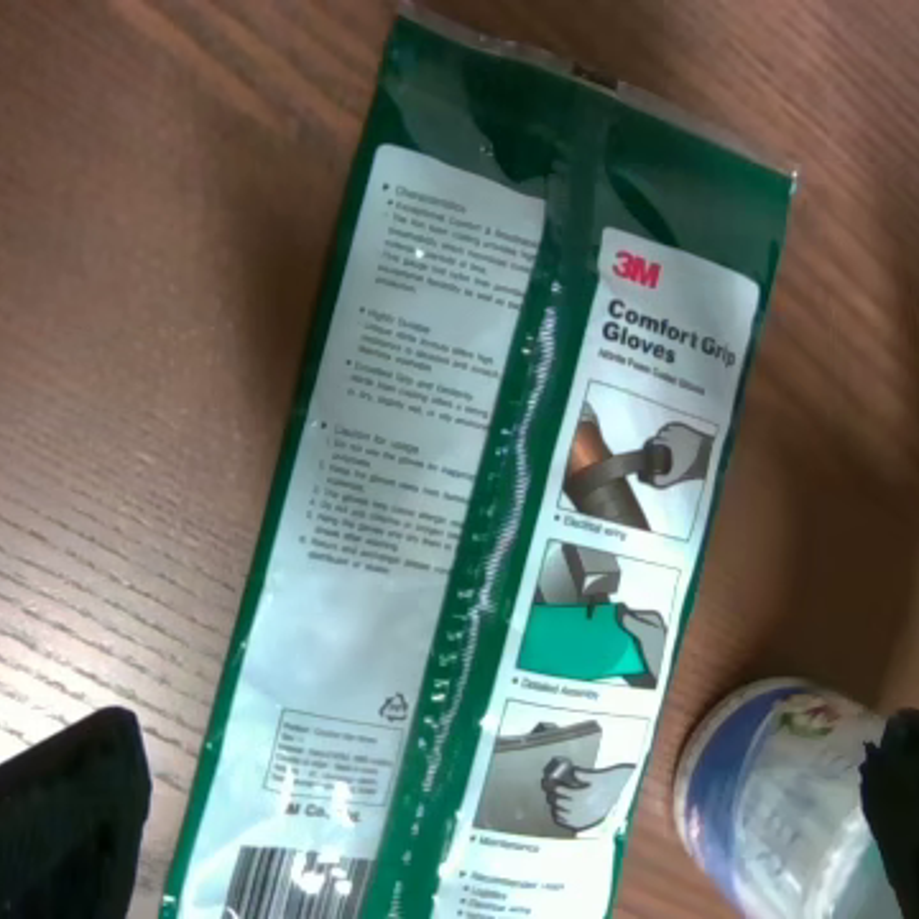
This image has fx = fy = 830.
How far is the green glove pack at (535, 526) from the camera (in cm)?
25.6
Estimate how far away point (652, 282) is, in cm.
25.0
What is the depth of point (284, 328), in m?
0.233
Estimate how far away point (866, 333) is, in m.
0.294
